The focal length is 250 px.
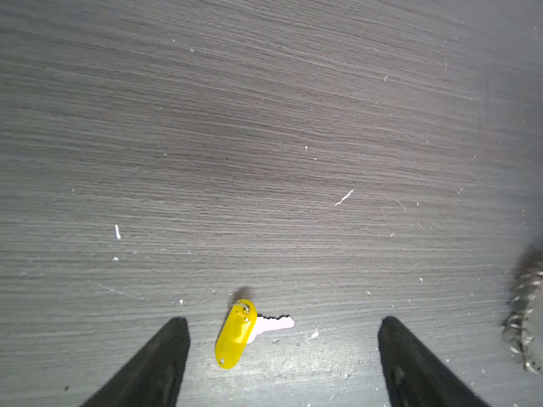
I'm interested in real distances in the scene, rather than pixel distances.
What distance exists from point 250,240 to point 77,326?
13.1 centimetres

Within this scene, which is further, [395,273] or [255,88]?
[395,273]

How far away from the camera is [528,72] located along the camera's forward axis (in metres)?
0.29

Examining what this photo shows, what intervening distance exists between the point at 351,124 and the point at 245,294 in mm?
174

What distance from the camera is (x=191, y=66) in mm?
199

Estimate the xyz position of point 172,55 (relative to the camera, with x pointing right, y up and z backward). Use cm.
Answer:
(-7.9, 11.2, -19.5)

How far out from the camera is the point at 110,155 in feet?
0.61

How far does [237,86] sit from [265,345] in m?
0.20

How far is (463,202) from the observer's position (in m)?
0.26

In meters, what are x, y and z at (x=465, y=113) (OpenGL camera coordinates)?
(0.219, 0.095, -0.263)

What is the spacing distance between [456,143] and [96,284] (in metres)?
0.36

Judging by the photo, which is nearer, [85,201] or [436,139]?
[85,201]

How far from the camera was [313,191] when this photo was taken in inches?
8.67

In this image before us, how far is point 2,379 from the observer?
17.0cm

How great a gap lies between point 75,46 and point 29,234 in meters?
0.13

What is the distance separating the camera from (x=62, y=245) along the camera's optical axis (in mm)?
178

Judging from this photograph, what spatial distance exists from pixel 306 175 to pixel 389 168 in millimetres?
89

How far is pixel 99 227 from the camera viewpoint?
0.600 ft

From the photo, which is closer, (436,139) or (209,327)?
(209,327)

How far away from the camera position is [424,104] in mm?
250

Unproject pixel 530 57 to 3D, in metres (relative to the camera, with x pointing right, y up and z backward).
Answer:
(0.331, 0.175, -0.290)
